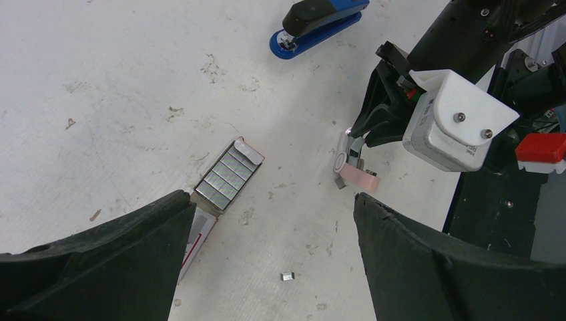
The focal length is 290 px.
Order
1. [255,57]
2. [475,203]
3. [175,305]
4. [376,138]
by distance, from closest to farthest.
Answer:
[175,305] → [376,138] → [255,57] → [475,203]

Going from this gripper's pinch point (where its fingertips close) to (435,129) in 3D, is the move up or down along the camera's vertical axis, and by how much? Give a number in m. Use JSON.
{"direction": "up", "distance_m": 0.036}

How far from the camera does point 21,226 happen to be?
0.805ft

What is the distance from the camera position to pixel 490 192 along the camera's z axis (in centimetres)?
40.5

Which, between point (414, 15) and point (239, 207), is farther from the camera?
point (414, 15)

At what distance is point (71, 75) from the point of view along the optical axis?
286mm

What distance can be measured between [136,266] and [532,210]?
1.744ft

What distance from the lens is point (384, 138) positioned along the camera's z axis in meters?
0.30

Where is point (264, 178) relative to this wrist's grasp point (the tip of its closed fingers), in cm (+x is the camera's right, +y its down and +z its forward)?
(-1.3, -0.1, 16.8)

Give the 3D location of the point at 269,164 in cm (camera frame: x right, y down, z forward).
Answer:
(-1.3, 0.0, 32.4)

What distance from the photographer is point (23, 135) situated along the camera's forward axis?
26.2cm

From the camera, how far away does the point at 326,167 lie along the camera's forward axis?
343mm

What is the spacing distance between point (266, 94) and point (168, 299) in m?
0.27

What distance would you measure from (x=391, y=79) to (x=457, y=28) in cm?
5.8

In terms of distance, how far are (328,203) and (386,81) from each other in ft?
0.49

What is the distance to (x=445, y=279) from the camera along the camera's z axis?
0.210 feet

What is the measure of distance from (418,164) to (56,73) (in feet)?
1.40

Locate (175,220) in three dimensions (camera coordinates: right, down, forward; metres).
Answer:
(-0.046, 0.024, 0.125)

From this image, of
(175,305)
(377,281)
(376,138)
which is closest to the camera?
(377,281)

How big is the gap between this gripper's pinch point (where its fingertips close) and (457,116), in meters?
0.11

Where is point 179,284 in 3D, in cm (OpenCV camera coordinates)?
(-9.5, 11.3, 27.0)

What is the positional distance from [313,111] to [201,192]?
0.17 meters

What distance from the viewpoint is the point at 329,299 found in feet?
1.01

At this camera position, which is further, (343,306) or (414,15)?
(414,15)

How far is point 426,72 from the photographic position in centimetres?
18.5

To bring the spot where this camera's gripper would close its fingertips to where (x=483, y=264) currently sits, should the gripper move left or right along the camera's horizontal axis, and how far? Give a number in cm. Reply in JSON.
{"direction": "right", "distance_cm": 4.5}

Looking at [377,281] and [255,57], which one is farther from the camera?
[255,57]
